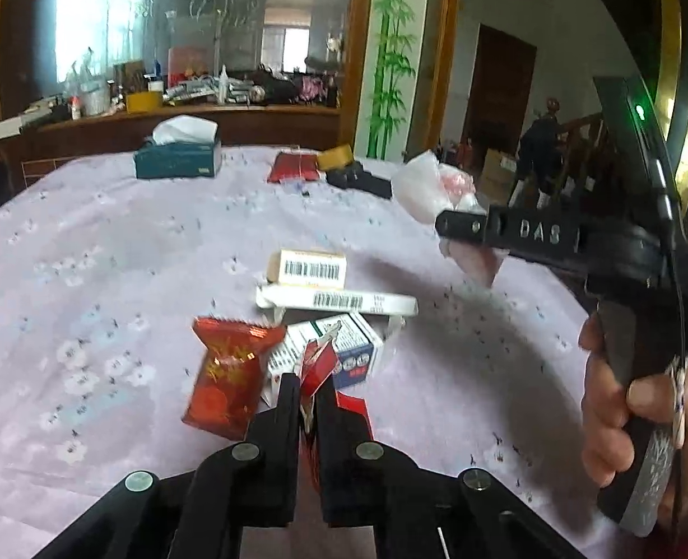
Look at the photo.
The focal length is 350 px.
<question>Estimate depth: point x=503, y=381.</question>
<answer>Looks like 0.245m.</answer>
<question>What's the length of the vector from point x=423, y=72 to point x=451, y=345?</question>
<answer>Around 0.974m, point to point.</answer>
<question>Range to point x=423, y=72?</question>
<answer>Depth: 0.925m.</answer>
